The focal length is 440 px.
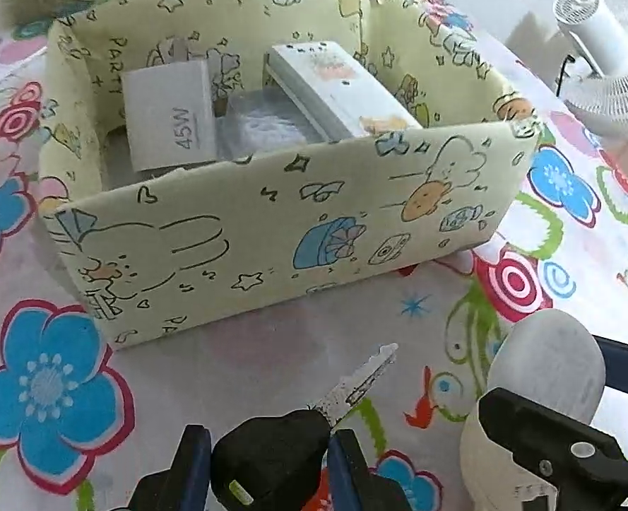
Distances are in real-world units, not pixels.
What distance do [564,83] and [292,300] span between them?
71.6 centimetres

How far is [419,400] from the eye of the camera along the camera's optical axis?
193 mm

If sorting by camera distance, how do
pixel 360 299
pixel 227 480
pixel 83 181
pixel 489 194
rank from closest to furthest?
1. pixel 227 480
2. pixel 83 181
3. pixel 489 194
4. pixel 360 299

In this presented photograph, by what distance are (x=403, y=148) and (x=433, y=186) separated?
0.094 feet

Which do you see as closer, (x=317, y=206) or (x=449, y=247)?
(x=317, y=206)

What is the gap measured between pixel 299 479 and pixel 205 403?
0.08m

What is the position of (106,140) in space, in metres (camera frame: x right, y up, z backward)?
(-0.119, 0.072, -0.229)

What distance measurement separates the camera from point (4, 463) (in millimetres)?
142

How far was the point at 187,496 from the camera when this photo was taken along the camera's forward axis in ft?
0.26

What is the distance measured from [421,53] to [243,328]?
0.18 m

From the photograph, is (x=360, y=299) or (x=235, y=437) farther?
(x=360, y=299)

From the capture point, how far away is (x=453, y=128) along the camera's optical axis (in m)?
0.15

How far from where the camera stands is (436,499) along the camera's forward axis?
0.17 metres

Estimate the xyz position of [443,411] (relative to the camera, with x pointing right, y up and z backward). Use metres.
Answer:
(0.063, -0.072, -0.192)

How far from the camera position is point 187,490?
81 millimetres

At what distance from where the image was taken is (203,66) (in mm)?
209

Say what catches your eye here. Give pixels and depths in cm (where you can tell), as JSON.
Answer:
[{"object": "grey earbud case", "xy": [551, 364], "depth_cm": 13.3}, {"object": "white fan", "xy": [621, 67]}, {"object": "long white box", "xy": [335, 85], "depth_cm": 22.1}]

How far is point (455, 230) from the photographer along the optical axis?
0.672 feet
